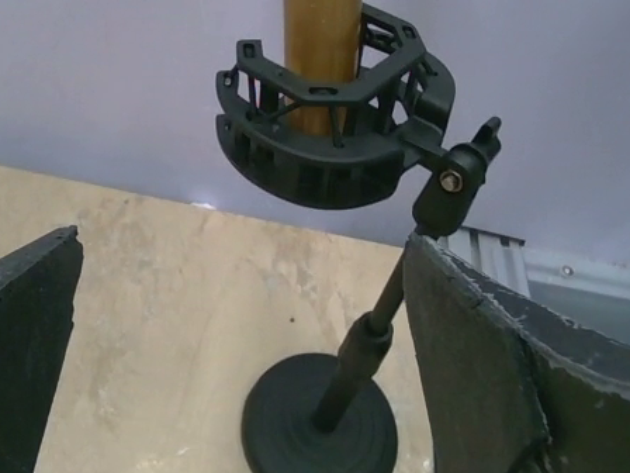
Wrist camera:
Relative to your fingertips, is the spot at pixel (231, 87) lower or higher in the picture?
Higher
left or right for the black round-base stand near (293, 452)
Right
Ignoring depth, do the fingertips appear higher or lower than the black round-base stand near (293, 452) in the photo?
Higher
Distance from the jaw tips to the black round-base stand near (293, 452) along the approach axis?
About 35 millimeters
